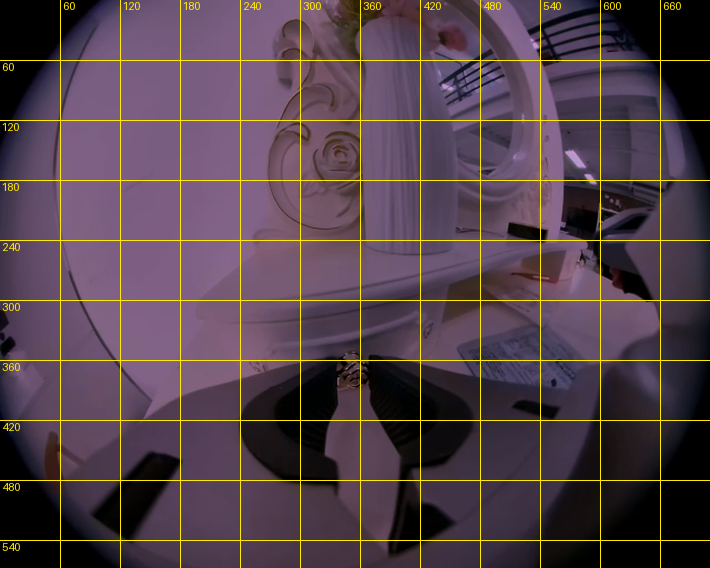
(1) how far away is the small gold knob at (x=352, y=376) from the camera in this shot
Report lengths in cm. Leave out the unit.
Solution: 10.1
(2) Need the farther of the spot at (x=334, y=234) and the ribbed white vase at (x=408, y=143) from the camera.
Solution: spot at (x=334, y=234)
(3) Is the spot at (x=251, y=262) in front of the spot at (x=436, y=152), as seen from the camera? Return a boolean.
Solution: False
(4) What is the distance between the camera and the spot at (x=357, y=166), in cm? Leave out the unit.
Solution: 15.9
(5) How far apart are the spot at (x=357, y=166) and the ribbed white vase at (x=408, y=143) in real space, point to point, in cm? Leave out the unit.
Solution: 7.3
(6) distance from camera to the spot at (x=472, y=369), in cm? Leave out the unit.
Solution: 11.9
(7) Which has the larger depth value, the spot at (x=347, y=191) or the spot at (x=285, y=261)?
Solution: spot at (x=347, y=191)
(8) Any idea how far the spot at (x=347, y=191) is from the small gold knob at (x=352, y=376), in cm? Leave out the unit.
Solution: 18.5
